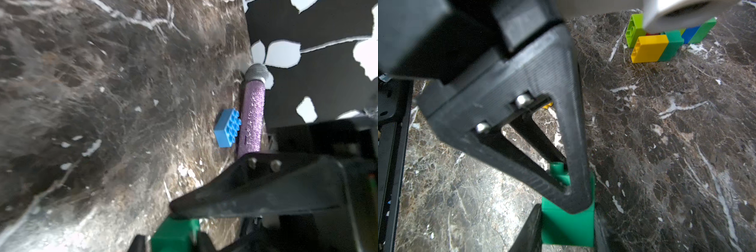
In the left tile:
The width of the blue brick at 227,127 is 39mm.
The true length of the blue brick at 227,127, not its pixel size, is 68mm.
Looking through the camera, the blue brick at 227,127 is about 319mm away.
